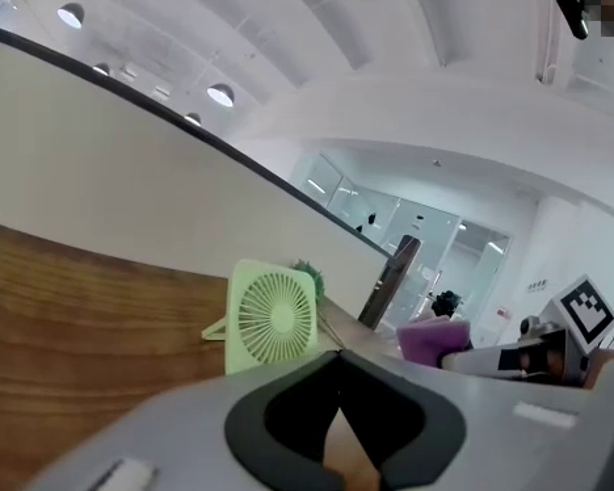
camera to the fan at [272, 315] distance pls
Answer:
0.7 feet
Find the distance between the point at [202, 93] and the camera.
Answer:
12.5 feet
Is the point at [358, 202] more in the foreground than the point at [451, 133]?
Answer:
No
